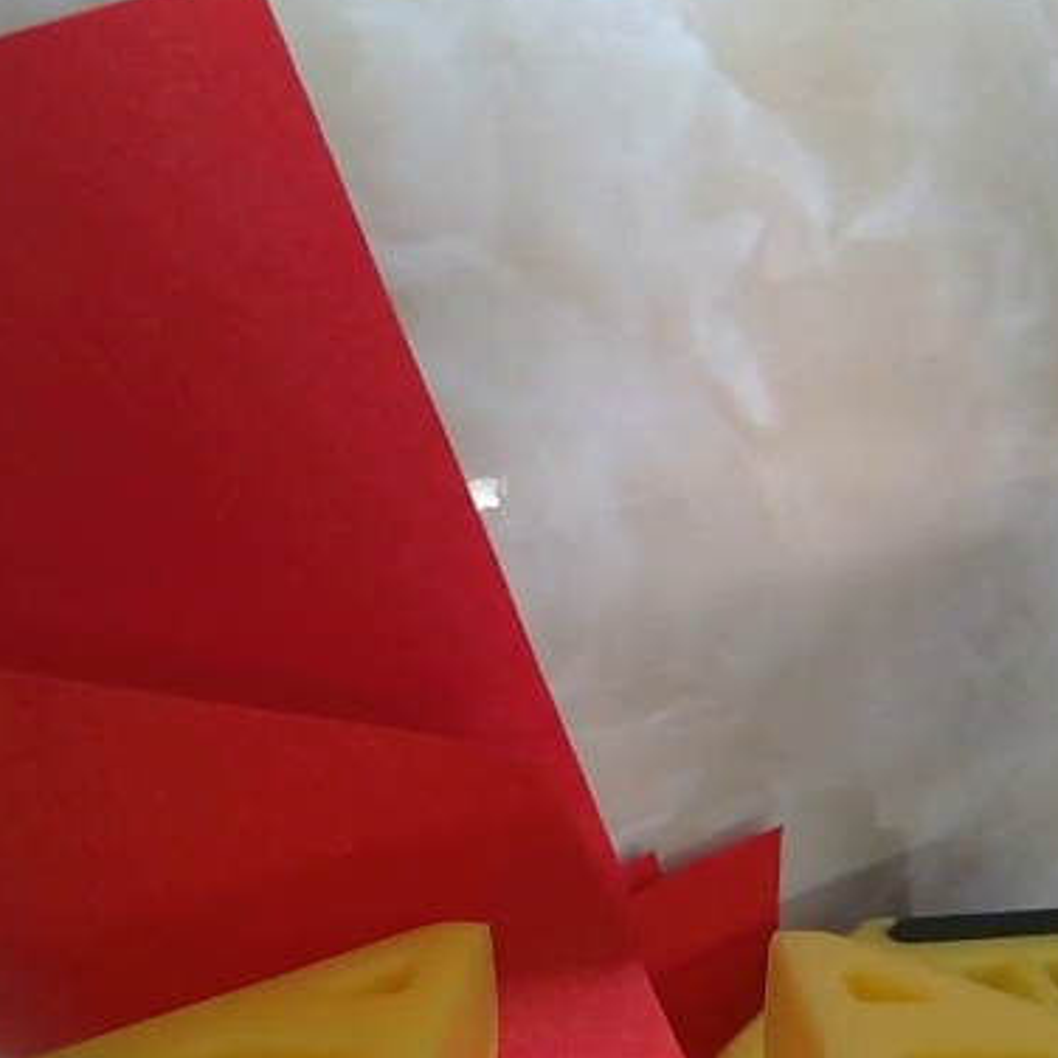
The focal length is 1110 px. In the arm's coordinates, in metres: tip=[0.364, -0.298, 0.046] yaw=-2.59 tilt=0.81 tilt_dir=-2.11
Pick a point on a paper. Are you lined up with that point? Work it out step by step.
Paper: pixel (83, 454)
Where the gripper would land if lowered straight down: (495, 907)
Error right in the picture: about -0.035 m
Error up in the picture: about 0.044 m
Picture right, in the arm's axes = (cos(yaw), sin(yaw)) = (cos(-2.59), sin(-2.59)) = (-0.852, -0.524)
Picture up, in the arm's axes = (-sin(yaw), cos(yaw)) = (0.524, -0.852)
Move = error right * picture right + error up * picture up = -0.035 * (-0.852, -0.524) + 0.044 * (0.524, -0.852) = (0.053, -0.019) m
New position = tip + move = (0.364, -0.298) + (0.053, -0.019) = (0.417, -0.317) m
Length of the move = sqrt(0.053^2 + (-0.019)^2) = 0.056 m
Lined up (within 0.02 m)? 0.056 >= 0.02, so no
